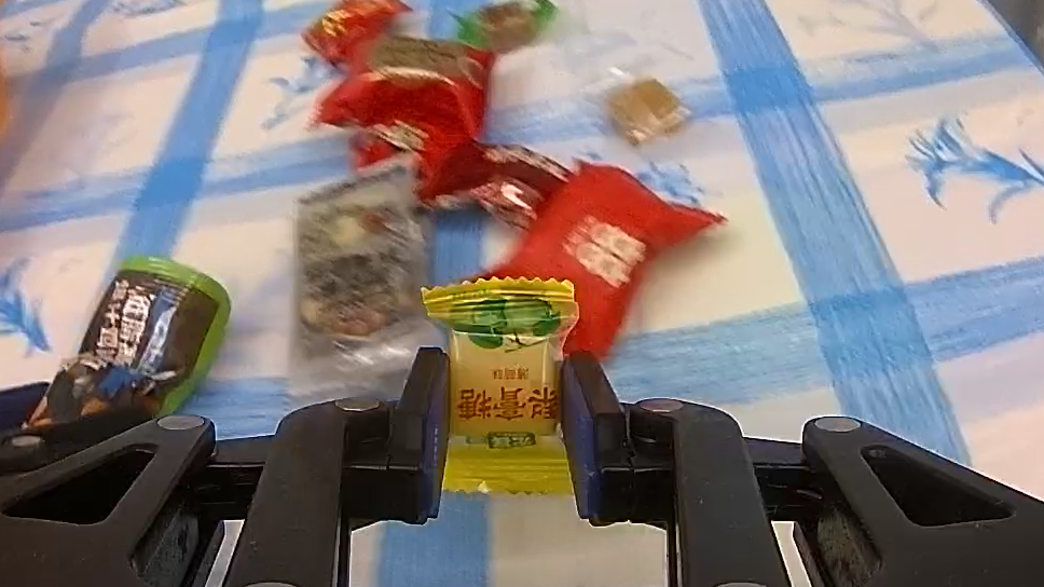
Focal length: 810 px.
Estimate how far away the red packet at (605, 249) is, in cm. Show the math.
Physical span ≈ 3.4 cm
Endpoints: (549, 199), (639, 279)
Span in pixels = √((639 − 549)² + (279 − 199)²) = 120 px
Distance = focal length × physical span / span in pixels = 810 × 3.4 / 120 = 22.9 cm
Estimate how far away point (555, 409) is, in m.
0.135
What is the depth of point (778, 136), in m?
0.261
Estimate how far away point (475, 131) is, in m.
0.274
